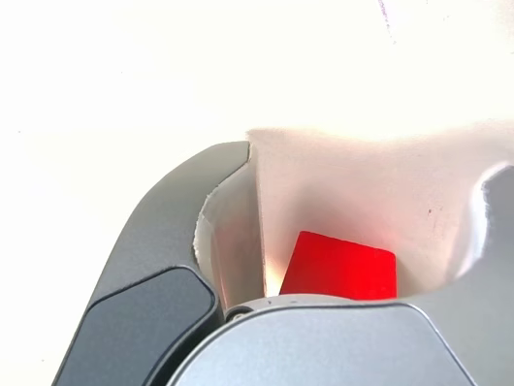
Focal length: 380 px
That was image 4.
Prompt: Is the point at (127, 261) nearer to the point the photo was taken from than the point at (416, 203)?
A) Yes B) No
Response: A) Yes

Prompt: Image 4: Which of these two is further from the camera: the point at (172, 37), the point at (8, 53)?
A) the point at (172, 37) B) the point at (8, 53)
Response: B) the point at (8, 53)

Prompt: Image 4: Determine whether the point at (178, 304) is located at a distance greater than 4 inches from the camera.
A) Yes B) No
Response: B) No

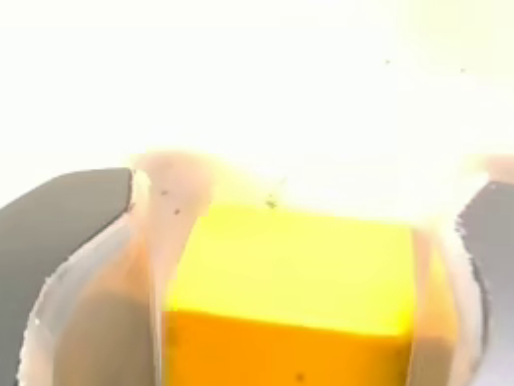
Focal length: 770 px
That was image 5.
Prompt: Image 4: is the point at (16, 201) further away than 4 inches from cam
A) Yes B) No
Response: A) Yes

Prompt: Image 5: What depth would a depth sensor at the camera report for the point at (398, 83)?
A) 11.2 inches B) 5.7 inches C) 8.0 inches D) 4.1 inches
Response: B) 5.7 inches

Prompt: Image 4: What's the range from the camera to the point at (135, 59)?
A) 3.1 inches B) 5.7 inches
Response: B) 5.7 inches

